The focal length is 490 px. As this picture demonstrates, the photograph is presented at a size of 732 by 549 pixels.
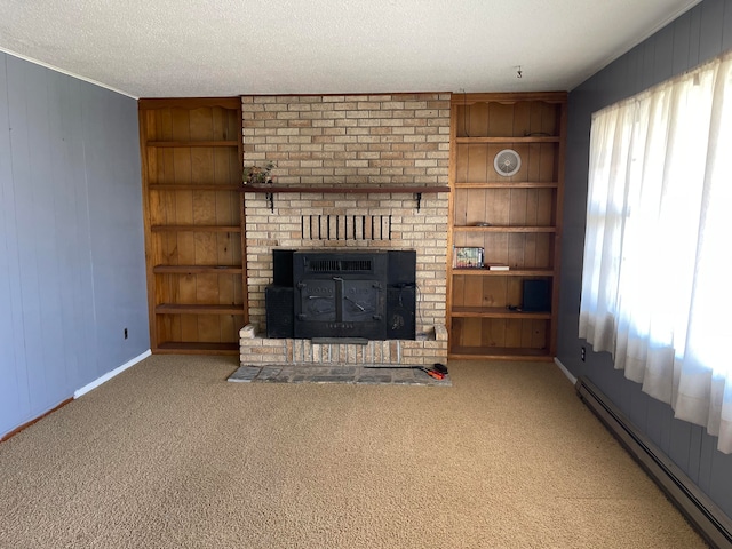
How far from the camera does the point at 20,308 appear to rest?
10.5 ft

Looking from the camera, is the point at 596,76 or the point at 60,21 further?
the point at 596,76

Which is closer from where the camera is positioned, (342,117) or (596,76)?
(596,76)

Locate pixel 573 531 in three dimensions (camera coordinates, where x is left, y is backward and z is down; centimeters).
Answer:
(-92, -218, 114)

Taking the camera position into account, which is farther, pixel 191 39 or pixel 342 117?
pixel 342 117

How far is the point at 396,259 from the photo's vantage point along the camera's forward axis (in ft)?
14.4

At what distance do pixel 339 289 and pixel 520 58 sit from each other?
228cm

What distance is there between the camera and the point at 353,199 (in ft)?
14.8

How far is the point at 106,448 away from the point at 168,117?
10.7 ft

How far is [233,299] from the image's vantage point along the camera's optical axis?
501cm

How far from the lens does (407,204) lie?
14.7 feet

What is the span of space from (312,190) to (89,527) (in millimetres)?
2929

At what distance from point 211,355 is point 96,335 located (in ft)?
3.59

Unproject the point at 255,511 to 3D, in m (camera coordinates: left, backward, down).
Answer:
(0.53, -2.34, 1.13)

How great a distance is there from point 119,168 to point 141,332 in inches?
60.5

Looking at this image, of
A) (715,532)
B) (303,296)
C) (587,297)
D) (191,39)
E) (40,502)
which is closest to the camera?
(715,532)

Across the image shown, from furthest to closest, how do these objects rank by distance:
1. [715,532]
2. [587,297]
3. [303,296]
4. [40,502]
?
[303,296] > [587,297] > [40,502] > [715,532]

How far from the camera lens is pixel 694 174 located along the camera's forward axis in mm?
2252

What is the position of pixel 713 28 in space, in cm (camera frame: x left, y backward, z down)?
(-157, -221, -112)

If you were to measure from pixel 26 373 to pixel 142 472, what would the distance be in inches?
49.3

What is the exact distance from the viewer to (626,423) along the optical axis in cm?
297

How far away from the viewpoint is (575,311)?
406 cm

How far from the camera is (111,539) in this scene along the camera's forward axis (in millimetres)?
2143
